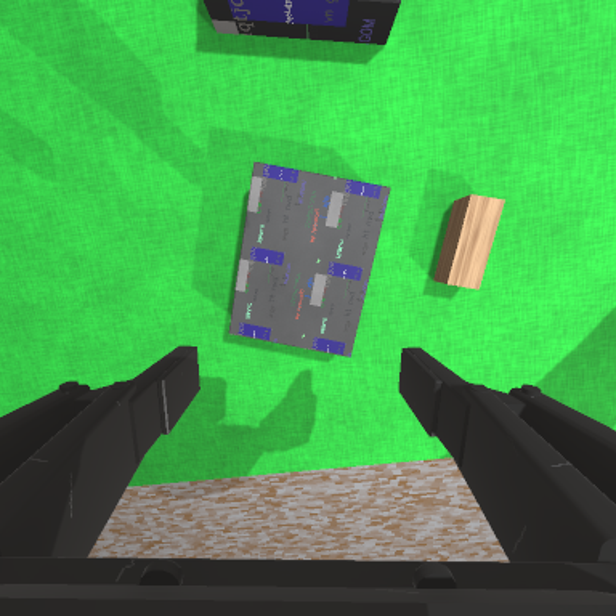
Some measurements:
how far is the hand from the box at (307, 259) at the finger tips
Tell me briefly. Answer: Around 98mm to the box at (307, 259).
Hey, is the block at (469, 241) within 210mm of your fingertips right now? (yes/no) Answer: Yes.
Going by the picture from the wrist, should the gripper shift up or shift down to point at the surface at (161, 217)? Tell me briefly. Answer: Shift up.
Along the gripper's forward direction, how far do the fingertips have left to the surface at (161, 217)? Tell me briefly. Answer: 131mm more.
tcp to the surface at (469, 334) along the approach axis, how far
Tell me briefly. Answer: Roughly 118mm ahead of the tips.
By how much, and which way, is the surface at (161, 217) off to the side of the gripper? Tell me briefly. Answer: I'd say 116mm left.
